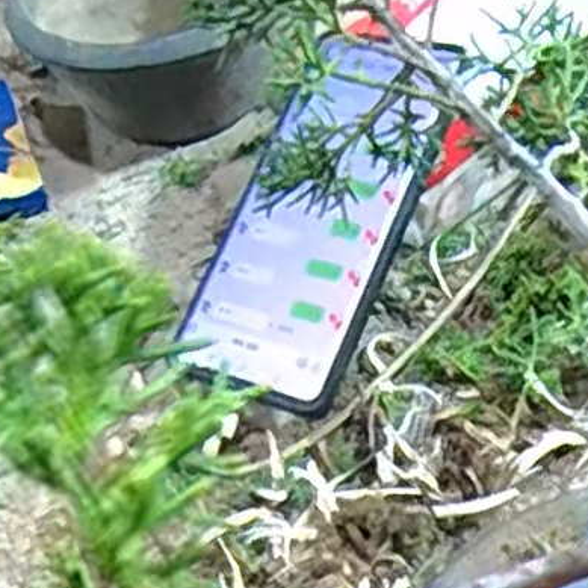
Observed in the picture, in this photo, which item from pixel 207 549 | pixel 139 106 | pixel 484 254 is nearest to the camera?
pixel 207 549

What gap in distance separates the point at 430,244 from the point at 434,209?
0.68 inches

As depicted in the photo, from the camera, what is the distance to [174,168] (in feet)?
1.752

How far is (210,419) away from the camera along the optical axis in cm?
40.9

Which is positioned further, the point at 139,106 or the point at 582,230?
the point at 139,106

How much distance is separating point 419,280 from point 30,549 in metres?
0.196

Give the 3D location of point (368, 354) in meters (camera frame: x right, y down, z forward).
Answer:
(0.031, 0.025, 0.440)

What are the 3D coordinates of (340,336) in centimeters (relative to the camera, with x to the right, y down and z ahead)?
(1.8, 1.6, 40.3)

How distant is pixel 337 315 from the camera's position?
405 mm

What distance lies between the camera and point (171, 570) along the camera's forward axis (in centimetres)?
38.1

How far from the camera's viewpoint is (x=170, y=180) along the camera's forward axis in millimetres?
530

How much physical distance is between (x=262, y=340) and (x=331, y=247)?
0.046 m

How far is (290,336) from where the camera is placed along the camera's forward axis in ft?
1.348

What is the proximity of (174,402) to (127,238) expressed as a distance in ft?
0.382

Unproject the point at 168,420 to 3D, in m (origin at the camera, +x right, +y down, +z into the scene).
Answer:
(-0.050, 0.050, 0.421)

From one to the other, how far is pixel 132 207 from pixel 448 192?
16.3 centimetres

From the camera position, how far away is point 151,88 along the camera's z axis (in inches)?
19.91

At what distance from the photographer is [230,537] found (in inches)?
14.81

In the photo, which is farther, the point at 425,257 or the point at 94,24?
the point at 94,24

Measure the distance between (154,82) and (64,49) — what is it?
0.045 meters

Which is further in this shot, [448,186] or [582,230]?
[448,186]

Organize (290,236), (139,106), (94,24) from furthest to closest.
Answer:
(94,24), (139,106), (290,236)

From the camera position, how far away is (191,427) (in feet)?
1.352
